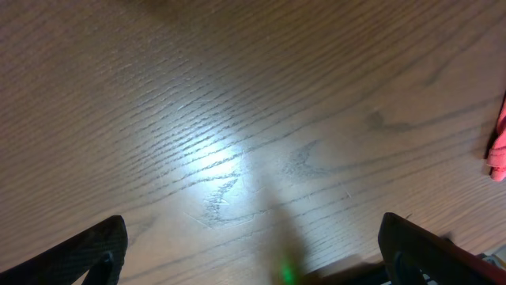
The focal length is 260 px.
**How much space is there between your fingertips and the fabric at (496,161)? Round it.**
28 cm

